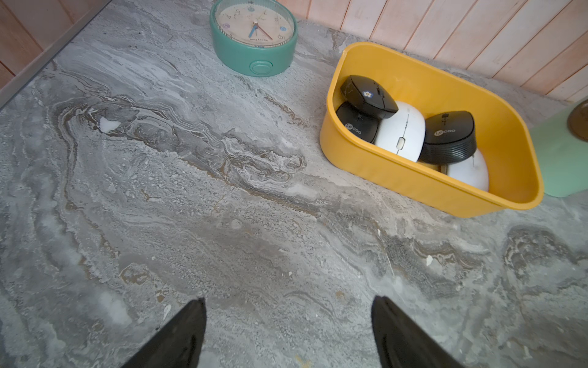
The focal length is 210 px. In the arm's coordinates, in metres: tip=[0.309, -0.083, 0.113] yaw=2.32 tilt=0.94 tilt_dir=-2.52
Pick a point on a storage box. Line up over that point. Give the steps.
Storage box: at (417, 85)
Going straight down, the gripper lands at: (269, 302)
Gap right in the picture: about 0.190 m
Gap up in the picture: about 0.248 m
Picture right, in the arm's axes = (cos(yaw), sin(yaw)) = (cos(2.32), sin(2.32)) = (-0.681, 0.732)
Picture up, in the arm's axes = (-sin(yaw), cos(yaw)) = (-0.732, -0.681)
Move = gap right * picture right + gap up * picture up = 0.190 * (-0.681, 0.732) + 0.248 * (-0.732, -0.681) = (-0.311, -0.030) m
New position = tip + move = (0.309, -0.083) + (-0.311, -0.030) = (-0.002, -0.113) m
Length of the move = sqrt((-0.311)^2 + (-0.030)^2) = 0.312 m
Lined up before the move (within 0.02 m)? 0.312 >= 0.02, so no
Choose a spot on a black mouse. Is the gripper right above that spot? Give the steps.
Black mouse: at (360, 123)
Going straight down, the gripper lands at: (269, 302)
Gap right in the picture: about 0.097 m
Gap up in the picture: about 0.176 m
Picture right, in the arm's axes = (cos(yaw), sin(yaw)) = (cos(2.32), sin(2.32)) = (-0.681, 0.732)
Picture up, in the arm's axes = (-sin(yaw), cos(yaw)) = (-0.732, -0.681)
Move = gap right * picture right + gap up * picture up = 0.097 * (-0.681, 0.732) + 0.176 * (-0.732, -0.681) = (-0.195, -0.049) m
New position = tip + move = (0.309, -0.083) + (-0.195, -0.049) = (0.114, -0.132) m
Length of the move = sqrt((-0.195)^2 + (-0.049)^2) = 0.201 m
Lined up (within 0.02 m)? 0.201 >= 0.02, so no
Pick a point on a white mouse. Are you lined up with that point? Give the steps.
White mouse: at (401, 131)
Going straight down, the gripper lands at: (269, 302)
Gap right in the picture: about 0.153 m
Gap up in the picture: about 0.175 m
Picture right, in the arm's axes = (cos(yaw), sin(yaw)) = (cos(2.32), sin(2.32)) = (-0.681, 0.732)
Picture up, in the arm's axes = (-sin(yaw), cos(yaw)) = (-0.732, -0.681)
Move = gap right * picture right + gap up * picture up = 0.153 * (-0.681, 0.732) + 0.175 * (-0.732, -0.681) = (-0.232, -0.007) m
New position = tip + move = (0.309, -0.083) + (-0.232, -0.007) = (0.077, -0.090) m
Length of the move = sqrt((-0.232)^2 + (-0.007)^2) = 0.232 m
Lined up (within 0.02 m)? 0.232 >= 0.02, so no
